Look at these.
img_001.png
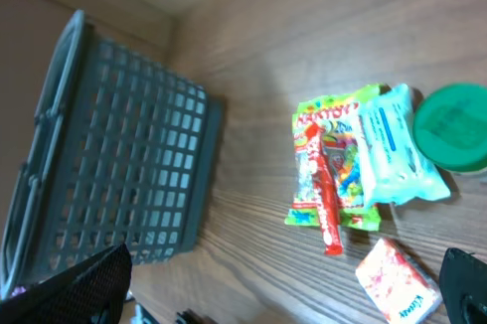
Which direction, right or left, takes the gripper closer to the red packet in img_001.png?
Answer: right
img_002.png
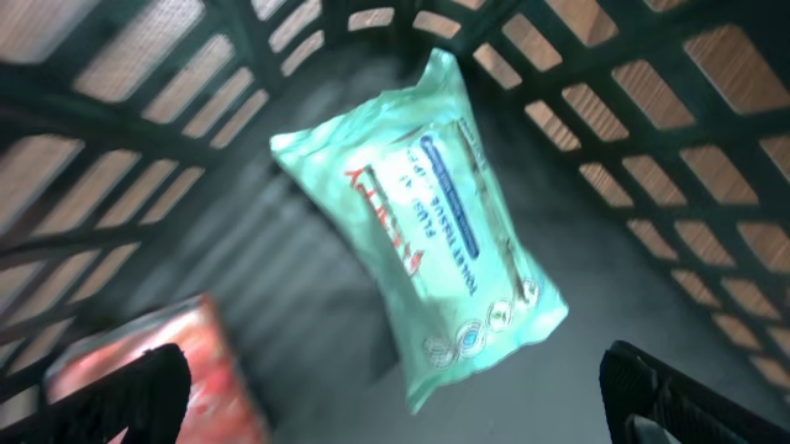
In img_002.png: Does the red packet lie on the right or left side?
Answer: left
